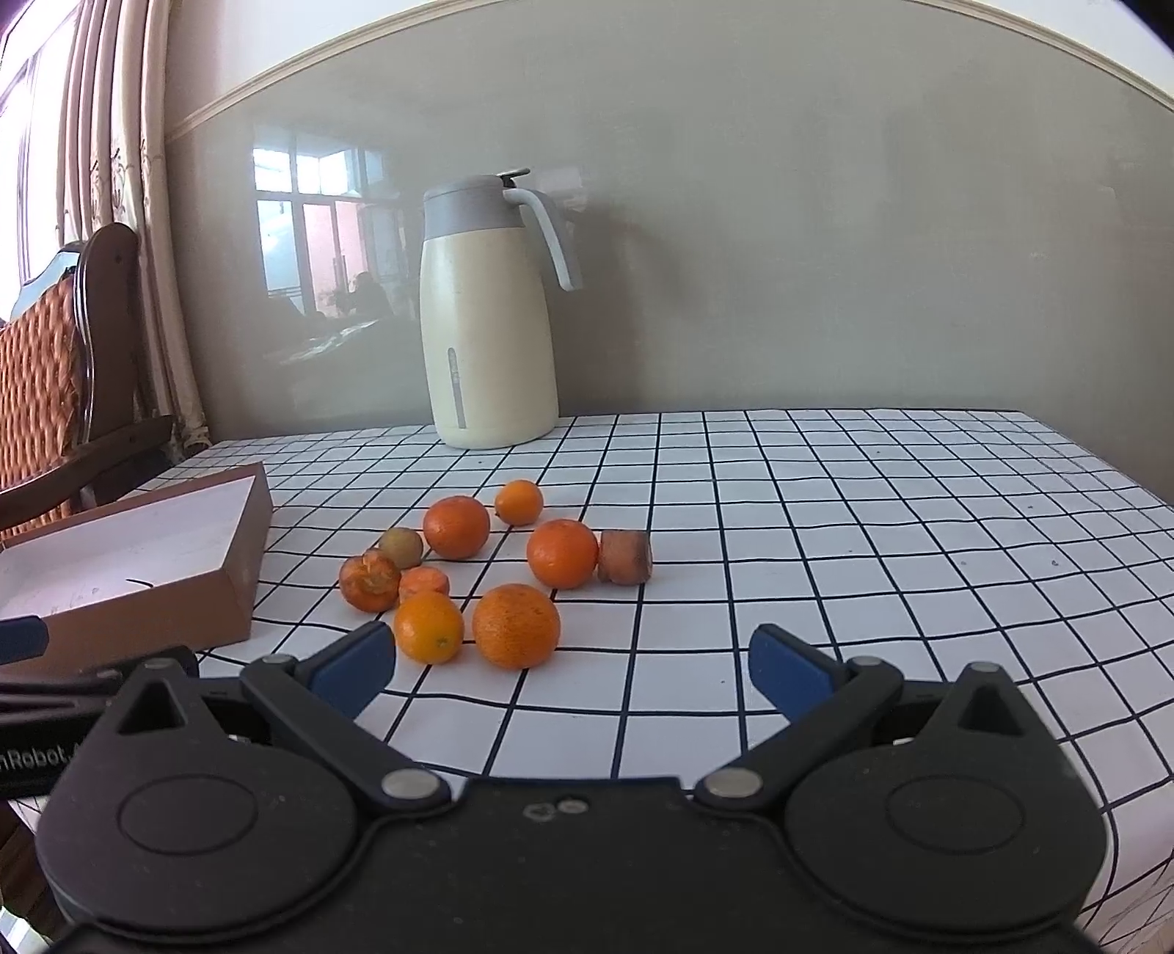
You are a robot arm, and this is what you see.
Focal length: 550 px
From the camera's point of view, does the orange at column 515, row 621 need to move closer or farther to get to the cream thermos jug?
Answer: farther
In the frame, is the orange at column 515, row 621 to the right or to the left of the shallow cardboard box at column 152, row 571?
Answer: right
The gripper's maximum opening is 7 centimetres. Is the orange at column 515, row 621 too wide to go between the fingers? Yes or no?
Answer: no
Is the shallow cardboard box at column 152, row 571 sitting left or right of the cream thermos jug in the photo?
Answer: left
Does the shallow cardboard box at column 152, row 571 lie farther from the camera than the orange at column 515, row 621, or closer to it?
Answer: farther
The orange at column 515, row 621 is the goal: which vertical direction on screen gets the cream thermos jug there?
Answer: down
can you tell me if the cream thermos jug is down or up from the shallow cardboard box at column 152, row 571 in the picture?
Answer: up
